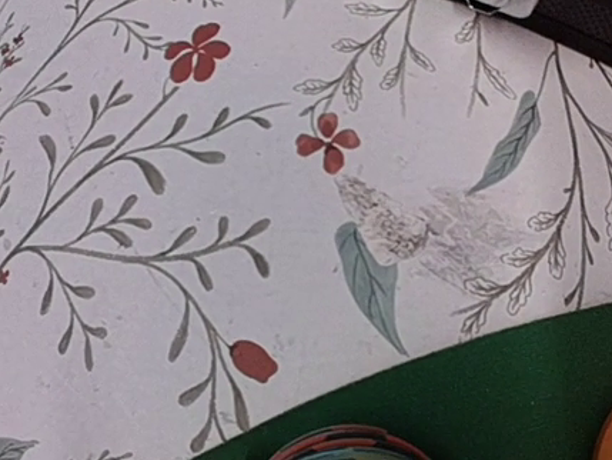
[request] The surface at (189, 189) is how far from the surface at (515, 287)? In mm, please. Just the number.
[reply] 81
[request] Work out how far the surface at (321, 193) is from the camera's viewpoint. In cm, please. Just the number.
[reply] 11.4
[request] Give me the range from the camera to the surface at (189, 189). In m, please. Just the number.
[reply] 0.117
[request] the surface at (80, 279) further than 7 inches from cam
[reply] no
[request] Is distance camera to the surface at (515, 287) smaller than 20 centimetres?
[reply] yes
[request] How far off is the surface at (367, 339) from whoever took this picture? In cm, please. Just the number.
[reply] 10.4
